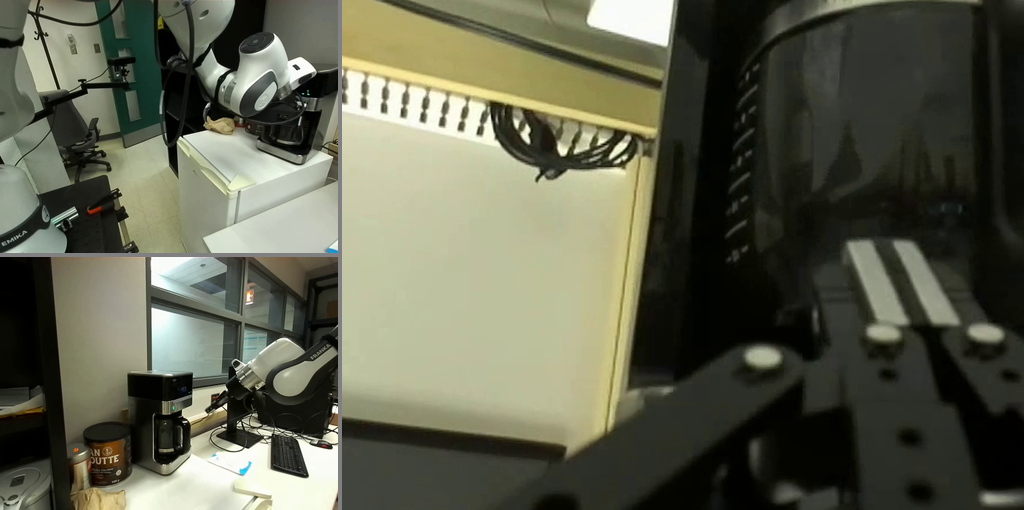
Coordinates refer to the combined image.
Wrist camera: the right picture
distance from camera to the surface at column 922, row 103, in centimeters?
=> 29 cm
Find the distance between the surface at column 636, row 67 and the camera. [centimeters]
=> 59 cm
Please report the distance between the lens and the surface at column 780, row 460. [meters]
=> 0.12 m
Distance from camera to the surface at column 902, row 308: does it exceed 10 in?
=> No
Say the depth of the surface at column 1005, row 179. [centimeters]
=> 27 cm
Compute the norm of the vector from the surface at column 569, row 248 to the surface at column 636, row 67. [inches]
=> 6 in
